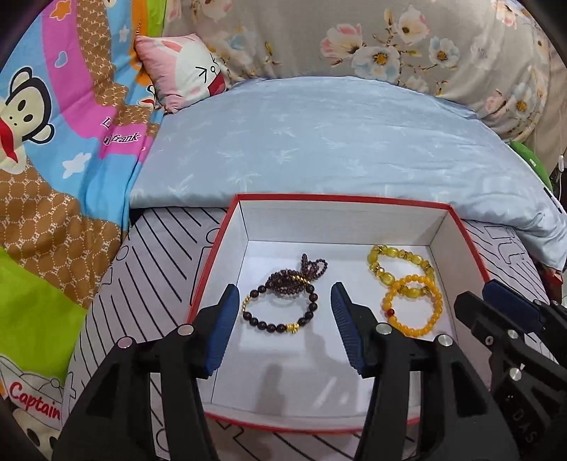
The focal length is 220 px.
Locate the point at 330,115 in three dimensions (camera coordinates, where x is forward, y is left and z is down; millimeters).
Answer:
(452, -109, -270)

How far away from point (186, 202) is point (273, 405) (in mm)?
253

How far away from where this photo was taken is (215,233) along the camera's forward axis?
10.02 inches

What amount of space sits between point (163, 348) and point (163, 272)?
180mm

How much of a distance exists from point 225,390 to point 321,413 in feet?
0.25

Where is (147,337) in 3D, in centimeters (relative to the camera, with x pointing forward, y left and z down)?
(16.2, 13.1, 10.4)

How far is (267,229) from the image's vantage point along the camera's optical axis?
0.23 metres

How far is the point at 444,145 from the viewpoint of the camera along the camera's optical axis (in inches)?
14.50

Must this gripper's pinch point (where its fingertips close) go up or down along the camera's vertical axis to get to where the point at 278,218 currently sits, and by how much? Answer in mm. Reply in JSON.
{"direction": "up", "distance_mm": 47}

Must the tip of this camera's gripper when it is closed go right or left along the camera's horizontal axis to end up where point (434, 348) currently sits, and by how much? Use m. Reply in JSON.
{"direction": "right", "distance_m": 0.057}

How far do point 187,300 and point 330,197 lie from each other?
0.561ft

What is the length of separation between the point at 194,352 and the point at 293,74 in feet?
3.35

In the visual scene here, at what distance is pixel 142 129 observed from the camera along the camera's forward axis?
0.36 meters

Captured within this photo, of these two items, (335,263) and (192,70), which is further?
(192,70)

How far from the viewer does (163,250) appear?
0.781 ft

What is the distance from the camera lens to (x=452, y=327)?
15.1cm

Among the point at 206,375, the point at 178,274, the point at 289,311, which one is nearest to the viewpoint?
the point at 206,375

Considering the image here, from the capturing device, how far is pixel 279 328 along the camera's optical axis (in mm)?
171

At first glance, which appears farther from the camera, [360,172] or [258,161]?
[258,161]

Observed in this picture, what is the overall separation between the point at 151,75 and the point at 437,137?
2.905 ft

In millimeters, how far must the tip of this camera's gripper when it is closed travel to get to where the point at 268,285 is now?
61

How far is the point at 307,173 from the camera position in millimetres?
273

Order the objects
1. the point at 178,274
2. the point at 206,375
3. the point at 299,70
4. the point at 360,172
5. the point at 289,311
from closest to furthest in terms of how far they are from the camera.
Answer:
the point at 206,375
the point at 289,311
the point at 178,274
the point at 360,172
the point at 299,70

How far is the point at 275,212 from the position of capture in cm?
21.4

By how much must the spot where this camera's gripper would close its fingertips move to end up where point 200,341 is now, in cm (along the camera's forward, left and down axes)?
(-6.0, 3.1, 0.7)

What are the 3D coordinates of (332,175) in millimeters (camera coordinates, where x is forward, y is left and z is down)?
(270, -62, -71)

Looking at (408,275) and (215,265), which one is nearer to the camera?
(215,265)
